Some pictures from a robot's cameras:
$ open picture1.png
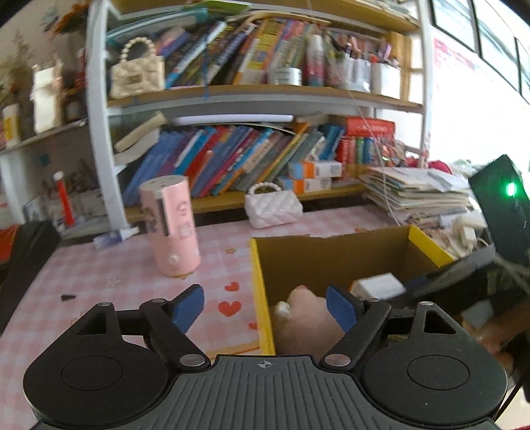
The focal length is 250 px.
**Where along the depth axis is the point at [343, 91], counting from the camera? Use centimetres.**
54.6cm

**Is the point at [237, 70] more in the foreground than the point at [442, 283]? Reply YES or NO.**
NO

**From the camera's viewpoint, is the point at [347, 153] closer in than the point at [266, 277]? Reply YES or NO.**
NO

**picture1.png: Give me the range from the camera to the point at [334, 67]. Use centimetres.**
52.5cm

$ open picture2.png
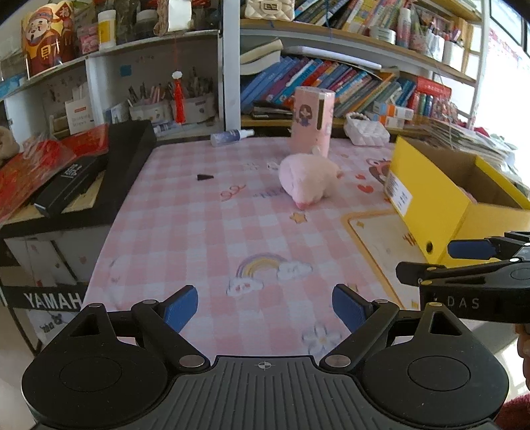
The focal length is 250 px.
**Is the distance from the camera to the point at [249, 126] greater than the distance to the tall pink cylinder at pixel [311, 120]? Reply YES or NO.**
YES

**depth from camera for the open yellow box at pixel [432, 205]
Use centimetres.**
29.5cm

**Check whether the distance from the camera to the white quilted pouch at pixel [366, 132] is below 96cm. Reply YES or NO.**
YES

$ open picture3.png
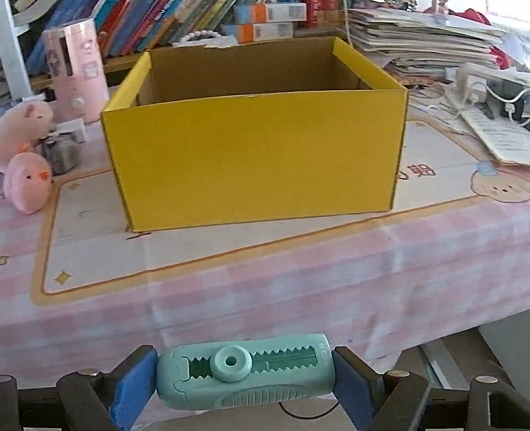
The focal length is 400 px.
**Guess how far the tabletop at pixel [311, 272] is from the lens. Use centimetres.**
31.2cm

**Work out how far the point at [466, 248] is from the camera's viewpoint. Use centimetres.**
35.0cm

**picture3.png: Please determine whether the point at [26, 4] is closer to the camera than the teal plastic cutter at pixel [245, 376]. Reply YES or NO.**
NO

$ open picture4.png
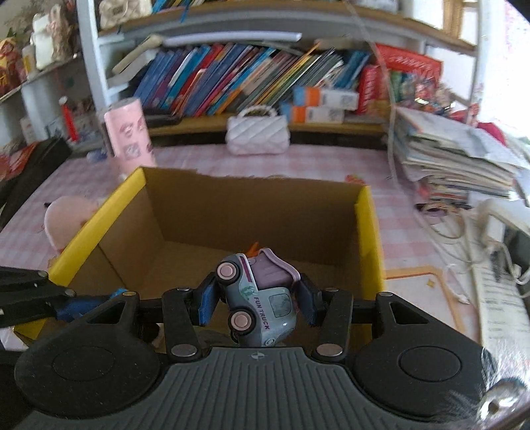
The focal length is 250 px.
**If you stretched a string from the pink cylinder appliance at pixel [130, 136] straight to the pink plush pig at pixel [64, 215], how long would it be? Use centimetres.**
16.2cm

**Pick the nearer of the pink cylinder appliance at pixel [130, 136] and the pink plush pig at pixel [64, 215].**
the pink plush pig

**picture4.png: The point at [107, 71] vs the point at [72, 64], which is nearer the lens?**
the point at [107, 71]

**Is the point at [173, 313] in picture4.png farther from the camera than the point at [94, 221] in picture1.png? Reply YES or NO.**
NO

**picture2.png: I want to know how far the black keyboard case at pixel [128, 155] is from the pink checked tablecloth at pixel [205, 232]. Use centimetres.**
29.0cm

